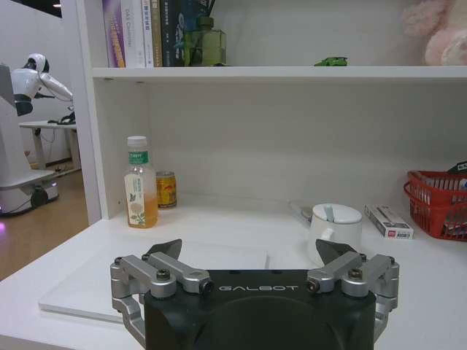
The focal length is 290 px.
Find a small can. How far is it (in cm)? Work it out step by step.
Location: (166, 189)
Edges: (165, 172), (167, 207)
Apparent size = sqrt((167 - 165)^2 + (207 - 172)^2) = 35 px
Physical size ≈ 9.4 cm
Distance from the camera = focal length * physical size / apparent size = 290 * 9.4 / 35 = 77.9 cm
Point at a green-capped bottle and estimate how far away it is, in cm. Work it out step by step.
Location: (140, 183)
Edges: (136, 135), (144, 227)
Apparent size = sqrt((144 - 136)^2 + (227 - 135)^2) = 92 px
Physical size ≈ 20.6 cm
Distance from the camera = focal length * physical size / apparent size = 290 * 20.6 / 92 = 64.9 cm
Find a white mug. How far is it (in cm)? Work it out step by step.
Location: (336, 227)
Edges: (310, 232), (361, 234)
Apparent size = sqrt((361 - 310)^2 + (234 - 232)^2) = 51 px
Physical size ≈ 8.6 cm
Distance from the camera = focal length * physical size / apparent size = 290 * 8.6 / 51 = 48.9 cm
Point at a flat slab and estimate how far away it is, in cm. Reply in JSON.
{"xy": [98, 284], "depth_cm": 43.4}
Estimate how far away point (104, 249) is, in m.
0.54
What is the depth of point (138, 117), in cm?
79.4
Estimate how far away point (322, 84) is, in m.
0.72
